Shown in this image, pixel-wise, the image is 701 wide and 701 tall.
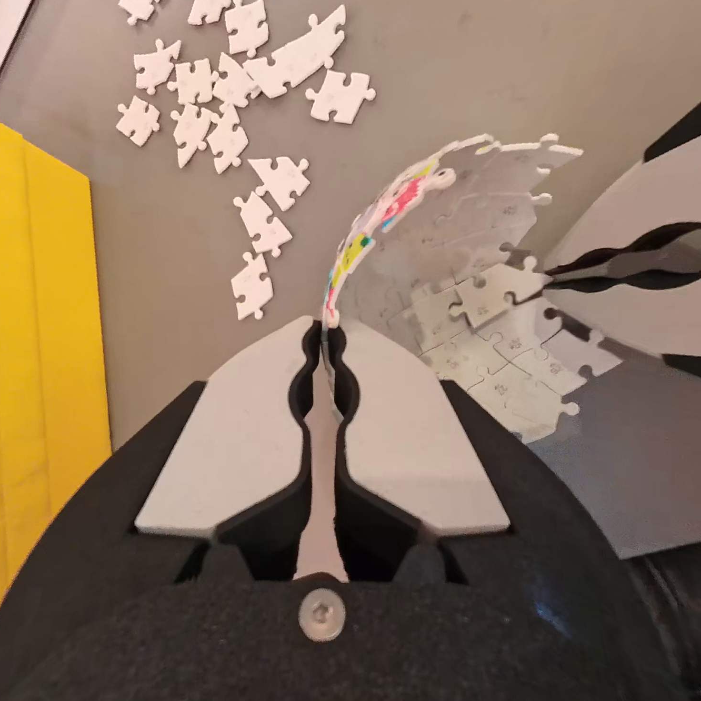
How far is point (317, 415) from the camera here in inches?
8.95

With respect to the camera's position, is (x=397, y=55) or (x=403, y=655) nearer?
(x=403, y=655)

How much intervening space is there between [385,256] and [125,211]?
208mm

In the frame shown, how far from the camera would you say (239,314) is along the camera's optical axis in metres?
0.237

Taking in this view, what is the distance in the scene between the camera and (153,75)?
0.836 ft

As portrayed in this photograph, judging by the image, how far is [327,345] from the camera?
0.399 feet

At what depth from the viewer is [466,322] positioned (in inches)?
7.82

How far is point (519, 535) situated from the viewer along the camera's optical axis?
0.064m

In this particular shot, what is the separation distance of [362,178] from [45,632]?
0.732 feet

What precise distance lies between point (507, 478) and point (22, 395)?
252 mm

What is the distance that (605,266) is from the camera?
0.179 m

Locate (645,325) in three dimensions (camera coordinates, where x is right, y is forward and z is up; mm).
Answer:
(94, 129, 8)

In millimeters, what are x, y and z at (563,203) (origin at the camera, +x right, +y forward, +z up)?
(103, 193, 72)

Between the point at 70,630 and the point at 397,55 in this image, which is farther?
the point at 397,55

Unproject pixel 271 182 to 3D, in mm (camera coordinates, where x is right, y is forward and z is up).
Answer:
(-49, 232, 103)

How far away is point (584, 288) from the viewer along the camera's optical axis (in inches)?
5.86

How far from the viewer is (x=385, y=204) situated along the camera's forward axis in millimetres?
107

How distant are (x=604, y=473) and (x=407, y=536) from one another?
16.6 cm

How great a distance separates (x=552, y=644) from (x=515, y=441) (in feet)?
0.124

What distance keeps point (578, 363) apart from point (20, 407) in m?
0.288
